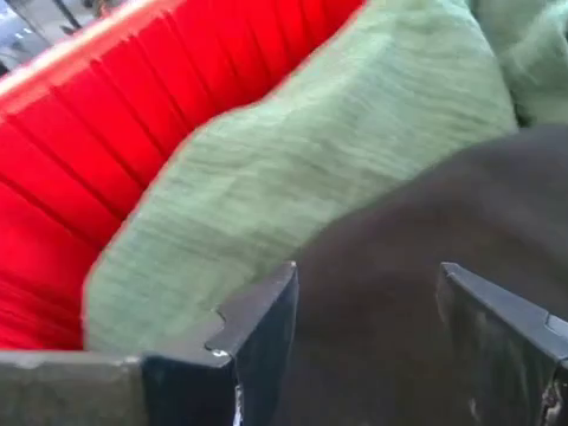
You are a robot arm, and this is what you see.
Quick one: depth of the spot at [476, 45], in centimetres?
20.2 centimetres.
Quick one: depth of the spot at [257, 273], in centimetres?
19.6 centimetres.
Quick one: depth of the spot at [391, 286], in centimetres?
15.7 centimetres.
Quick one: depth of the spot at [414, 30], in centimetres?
21.6 centimetres.
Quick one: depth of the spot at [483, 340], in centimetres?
7.4 centimetres.
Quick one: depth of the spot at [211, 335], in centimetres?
6.7 centimetres.
